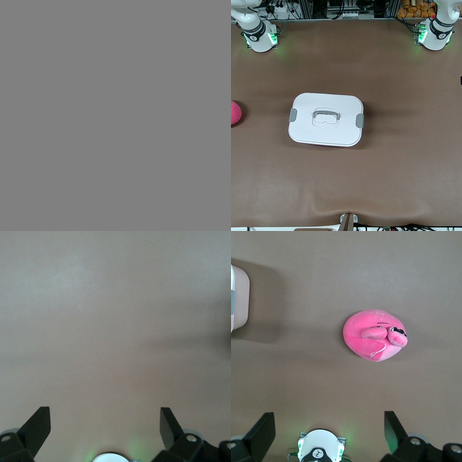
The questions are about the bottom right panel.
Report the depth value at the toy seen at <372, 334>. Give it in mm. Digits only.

448

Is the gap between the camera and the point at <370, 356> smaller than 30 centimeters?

No

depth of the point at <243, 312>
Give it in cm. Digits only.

57.6

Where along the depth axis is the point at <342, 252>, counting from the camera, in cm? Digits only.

57.7

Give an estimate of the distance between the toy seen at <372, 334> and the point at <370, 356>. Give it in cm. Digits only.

10.6

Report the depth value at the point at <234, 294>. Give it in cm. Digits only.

48.2

